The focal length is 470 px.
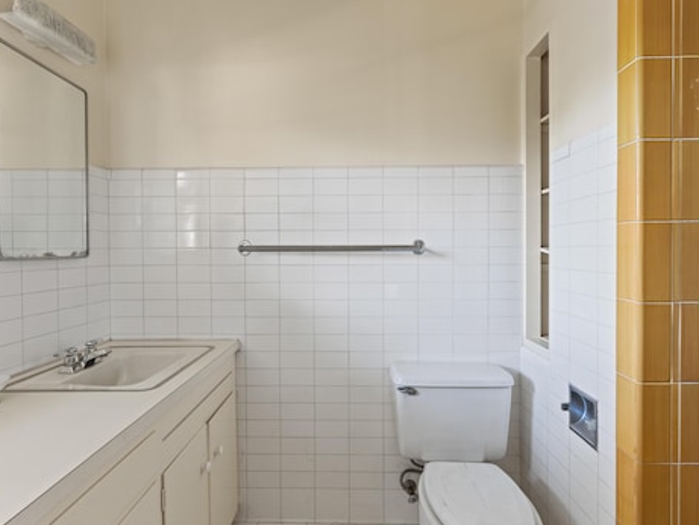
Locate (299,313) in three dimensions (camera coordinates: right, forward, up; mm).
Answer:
(-224, 2122, -226)

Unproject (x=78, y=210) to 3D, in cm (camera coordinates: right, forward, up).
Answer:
(-110, 190, 21)

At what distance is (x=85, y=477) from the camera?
917 mm

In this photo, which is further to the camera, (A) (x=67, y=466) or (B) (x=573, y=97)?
(B) (x=573, y=97)

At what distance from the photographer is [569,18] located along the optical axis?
1609 mm

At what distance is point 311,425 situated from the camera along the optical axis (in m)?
2.14

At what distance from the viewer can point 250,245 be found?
2.11m

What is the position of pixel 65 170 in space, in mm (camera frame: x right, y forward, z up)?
(-1097, 1815, 356)

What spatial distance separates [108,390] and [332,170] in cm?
124

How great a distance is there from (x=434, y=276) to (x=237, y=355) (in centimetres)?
95

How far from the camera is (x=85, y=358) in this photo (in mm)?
1665

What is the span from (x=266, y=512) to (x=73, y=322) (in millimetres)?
1176

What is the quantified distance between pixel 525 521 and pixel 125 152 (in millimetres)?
2118

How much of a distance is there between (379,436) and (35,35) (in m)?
2.04

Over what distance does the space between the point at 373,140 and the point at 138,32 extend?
1.16 m

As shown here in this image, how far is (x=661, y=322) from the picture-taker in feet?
3.98

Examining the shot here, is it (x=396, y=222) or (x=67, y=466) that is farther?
(x=396, y=222)

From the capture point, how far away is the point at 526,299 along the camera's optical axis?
2.09m

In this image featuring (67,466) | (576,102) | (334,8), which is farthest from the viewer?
(334,8)

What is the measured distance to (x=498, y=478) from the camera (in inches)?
66.0

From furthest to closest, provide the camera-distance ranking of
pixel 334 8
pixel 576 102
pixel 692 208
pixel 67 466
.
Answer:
pixel 334 8, pixel 576 102, pixel 692 208, pixel 67 466

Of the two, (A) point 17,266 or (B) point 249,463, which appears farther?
(B) point 249,463

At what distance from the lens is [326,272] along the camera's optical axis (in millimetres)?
2116
